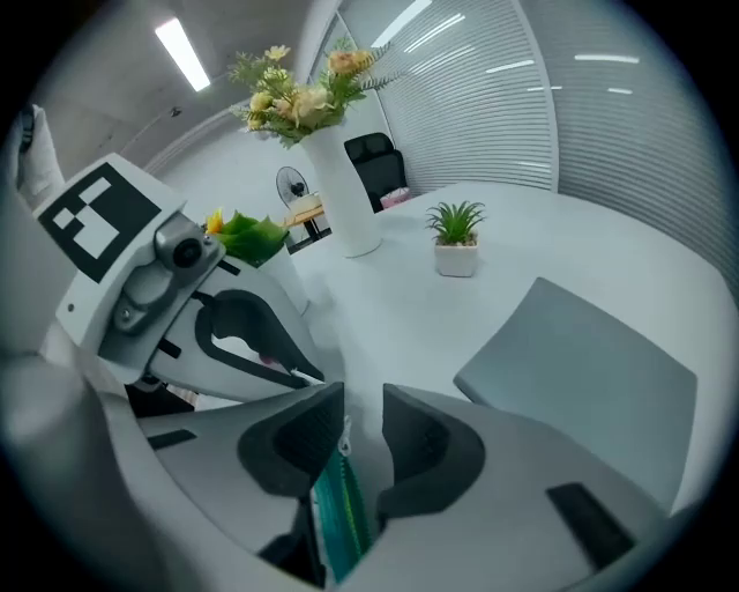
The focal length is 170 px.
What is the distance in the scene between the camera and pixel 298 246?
9.066 feet

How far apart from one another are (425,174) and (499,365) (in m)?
1.31

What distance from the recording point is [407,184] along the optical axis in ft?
3.88

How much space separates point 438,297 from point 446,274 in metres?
0.04

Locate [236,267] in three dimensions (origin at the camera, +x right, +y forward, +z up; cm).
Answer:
(-9.2, 10.6, 2.1)

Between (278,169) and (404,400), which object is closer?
(404,400)

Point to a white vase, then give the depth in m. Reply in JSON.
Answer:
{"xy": [348, 209], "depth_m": 0.291}

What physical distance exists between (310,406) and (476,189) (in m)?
0.77

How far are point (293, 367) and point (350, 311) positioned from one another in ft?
0.39

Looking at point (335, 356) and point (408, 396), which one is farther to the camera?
point (335, 356)

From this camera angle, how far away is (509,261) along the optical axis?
195 millimetres

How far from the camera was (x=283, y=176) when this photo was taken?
1986 mm

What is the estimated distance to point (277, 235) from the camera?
0.622 ft

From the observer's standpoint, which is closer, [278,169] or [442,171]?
[442,171]

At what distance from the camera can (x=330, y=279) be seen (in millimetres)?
304

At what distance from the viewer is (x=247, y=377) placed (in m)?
0.08

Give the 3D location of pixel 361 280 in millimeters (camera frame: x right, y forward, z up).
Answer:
(-6, 270, 26)

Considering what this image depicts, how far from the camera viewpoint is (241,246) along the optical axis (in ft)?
0.53
